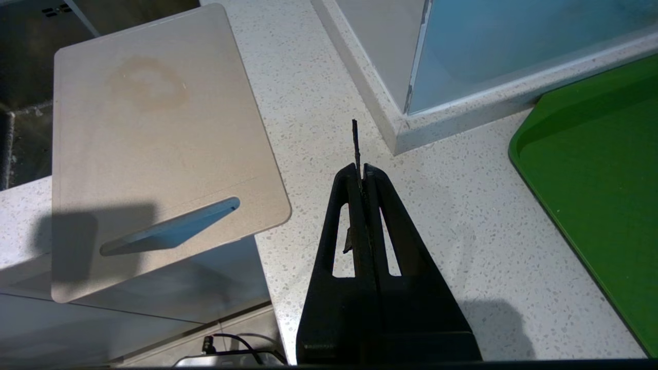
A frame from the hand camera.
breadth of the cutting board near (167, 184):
246 mm
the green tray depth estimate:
369 mm
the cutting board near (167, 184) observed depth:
373 mm
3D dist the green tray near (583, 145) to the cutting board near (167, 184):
472 mm
